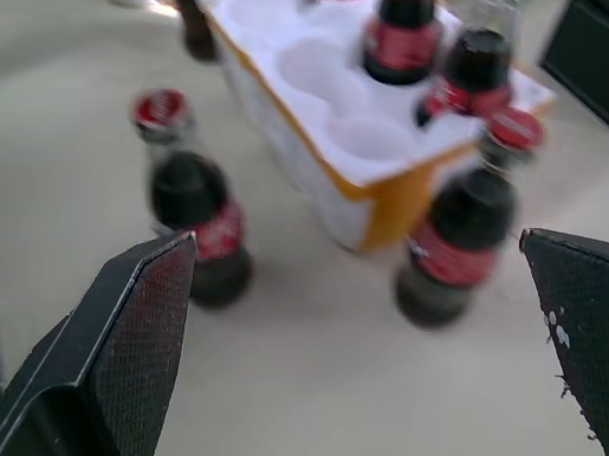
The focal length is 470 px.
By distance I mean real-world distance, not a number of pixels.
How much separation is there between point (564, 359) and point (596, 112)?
460 millimetres

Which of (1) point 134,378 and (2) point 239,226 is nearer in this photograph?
(1) point 134,378

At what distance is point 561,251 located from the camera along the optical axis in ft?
0.292

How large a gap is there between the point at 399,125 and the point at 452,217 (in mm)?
114

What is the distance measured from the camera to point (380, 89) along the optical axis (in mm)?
358

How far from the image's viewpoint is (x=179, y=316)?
0.292 ft

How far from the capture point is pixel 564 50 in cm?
46.1

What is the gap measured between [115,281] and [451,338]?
1.013 feet

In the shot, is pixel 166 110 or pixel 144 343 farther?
pixel 166 110

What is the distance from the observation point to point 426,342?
13.34 inches

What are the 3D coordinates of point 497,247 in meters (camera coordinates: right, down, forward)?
(0.103, 0.010, 0.252)

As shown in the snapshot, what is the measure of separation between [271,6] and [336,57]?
78 millimetres

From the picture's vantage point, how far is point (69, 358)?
0.058 m

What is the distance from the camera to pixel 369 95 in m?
0.358

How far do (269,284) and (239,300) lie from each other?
26 millimetres

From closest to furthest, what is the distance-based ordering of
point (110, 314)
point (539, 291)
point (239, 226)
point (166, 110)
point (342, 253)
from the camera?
point (110, 314)
point (539, 291)
point (166, 110)
point (239, 226)
point (342, 253)

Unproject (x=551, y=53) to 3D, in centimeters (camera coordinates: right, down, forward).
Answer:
(25.2, -17.8, 47.6)

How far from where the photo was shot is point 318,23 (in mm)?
381

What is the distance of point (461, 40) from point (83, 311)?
0.294m

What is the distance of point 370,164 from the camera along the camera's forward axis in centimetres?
28.6

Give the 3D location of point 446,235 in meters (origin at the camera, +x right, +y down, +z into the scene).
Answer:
(0.076, 0.004, 0.253)

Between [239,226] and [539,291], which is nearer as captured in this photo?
[539,291]

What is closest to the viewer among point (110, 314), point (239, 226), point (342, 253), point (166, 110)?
point (110, 314)
